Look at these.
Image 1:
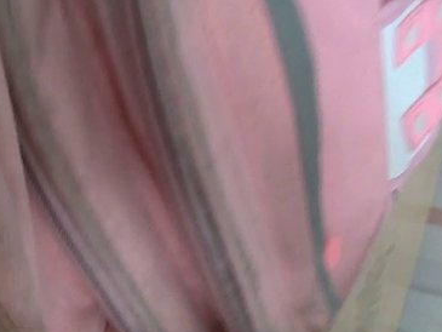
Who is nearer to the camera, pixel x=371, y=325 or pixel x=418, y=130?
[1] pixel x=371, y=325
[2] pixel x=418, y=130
2
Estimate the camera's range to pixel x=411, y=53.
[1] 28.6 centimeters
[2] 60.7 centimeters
1
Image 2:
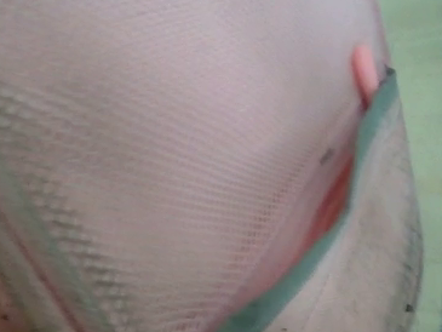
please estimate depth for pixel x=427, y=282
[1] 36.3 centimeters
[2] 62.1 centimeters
2
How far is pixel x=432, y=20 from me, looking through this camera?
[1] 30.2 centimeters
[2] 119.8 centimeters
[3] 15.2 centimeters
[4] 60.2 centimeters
4
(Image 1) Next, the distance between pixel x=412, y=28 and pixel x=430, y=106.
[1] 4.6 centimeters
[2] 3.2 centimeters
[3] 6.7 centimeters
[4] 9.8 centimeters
3
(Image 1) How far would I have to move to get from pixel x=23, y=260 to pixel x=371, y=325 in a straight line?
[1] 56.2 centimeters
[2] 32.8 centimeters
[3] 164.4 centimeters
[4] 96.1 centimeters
1
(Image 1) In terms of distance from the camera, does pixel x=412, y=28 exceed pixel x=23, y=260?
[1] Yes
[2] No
1
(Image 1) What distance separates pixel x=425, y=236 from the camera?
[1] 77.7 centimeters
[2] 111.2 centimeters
1
